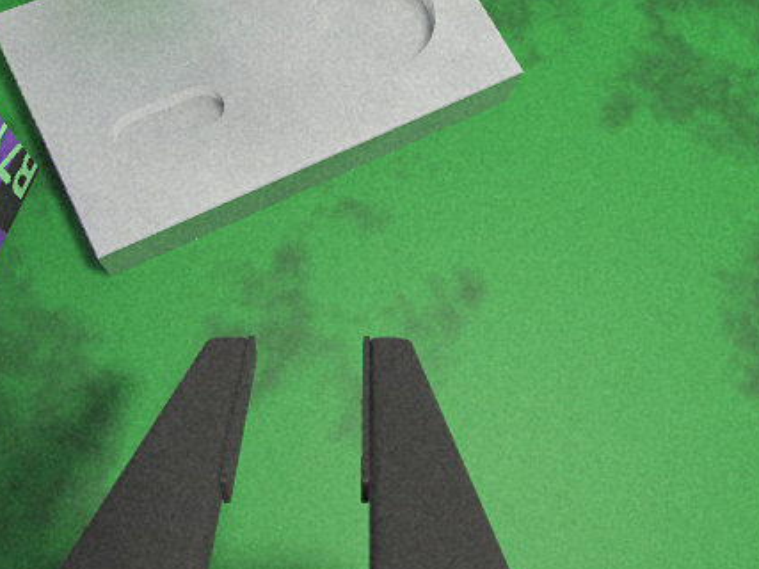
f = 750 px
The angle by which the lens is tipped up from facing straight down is 16 degrees.
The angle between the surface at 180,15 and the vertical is 90 degrees.
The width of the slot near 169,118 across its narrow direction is 14 millimetres.
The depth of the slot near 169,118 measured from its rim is 6 millimetres.
